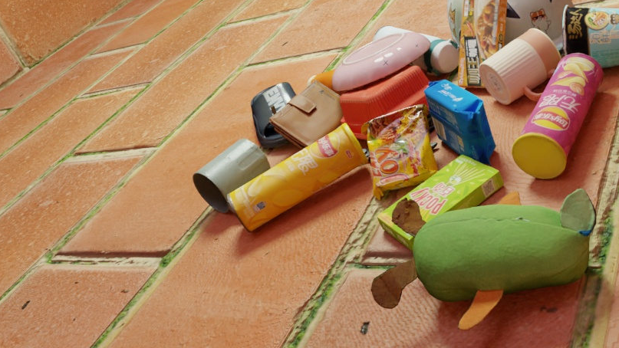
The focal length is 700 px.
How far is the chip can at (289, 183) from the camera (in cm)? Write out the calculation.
Edges: (236, 215), (358, 140)
Actual size across the line of sight ≈ 22.0 cm
Size in pixels = √((358 - 236)² + (215 - 140)²) = 143 px
Distance from the camera = focal length · actual size / size in pixels = 700 · 22.0 / 143 = 107.7 cm
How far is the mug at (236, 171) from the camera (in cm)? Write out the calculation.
Edges: (204, 199), (258, 146)
Actual size across the line of sight ≈ 12.7 cm
Size in pixels = √((258 - 204)² + (199 - 146)²) = 76 px
Distance from the camera = focal length · actual size / size in pixels = 700 · 12.7 / 76 = 117.0 cm
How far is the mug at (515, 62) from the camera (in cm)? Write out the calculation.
Edges: (485, 89), (554, 44)
Actual size across the line of sight ≈ 12.9 cm
Size in pixels = √((554 - 485)² + (89 - 44)²) = 82 px
Distance from the camera = focal length · actual size / size in pixels = 700 · 12.9 / 82 = 110.1 cm
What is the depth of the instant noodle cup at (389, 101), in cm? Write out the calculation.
Edges: (342, 120), (428, 85)
Actual size across the line of sight ≈ 15.6 cm
Size in pixels = √((428 - 342)² + (120 - 85)²) = 93 px
Distance from the camera = focal length · actual size / size in pixels = 700 · 15.6 / 93 = 117.4 cm
